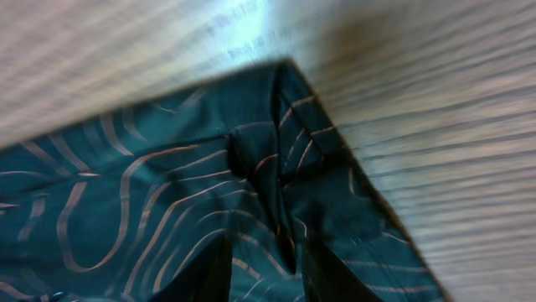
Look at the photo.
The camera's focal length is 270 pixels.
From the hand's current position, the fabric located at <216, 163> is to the left.
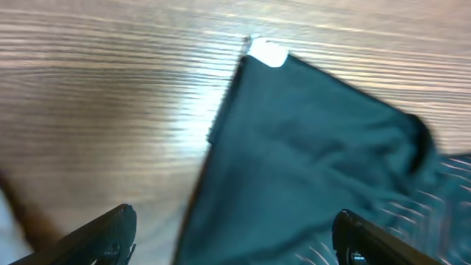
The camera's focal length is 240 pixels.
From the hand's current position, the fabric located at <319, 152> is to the right.
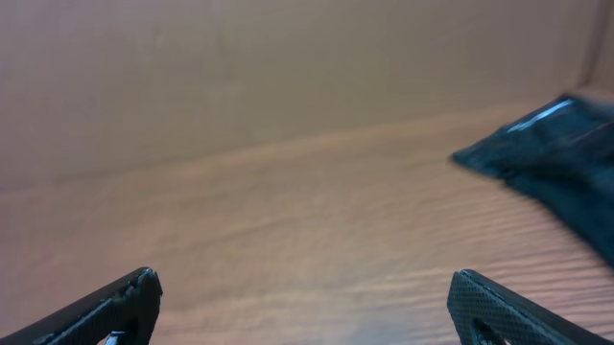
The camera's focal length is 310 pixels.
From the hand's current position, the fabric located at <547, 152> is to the right.
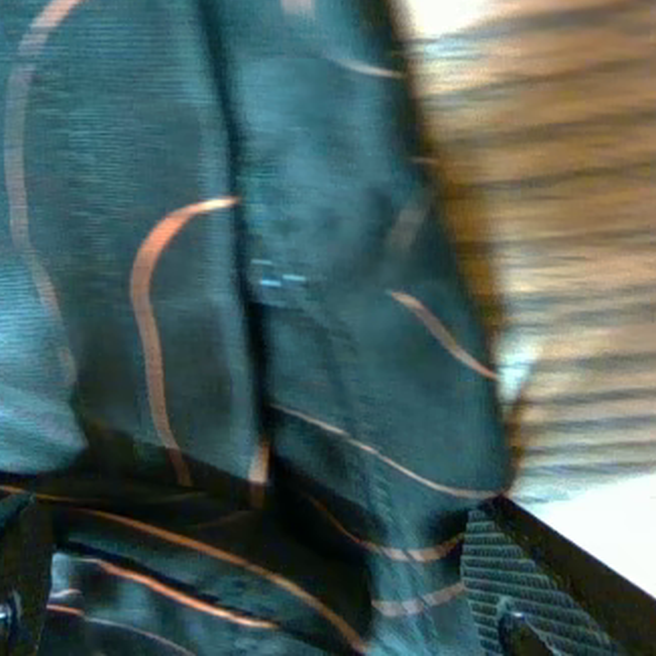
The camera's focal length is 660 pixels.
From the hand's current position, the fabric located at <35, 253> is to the left.
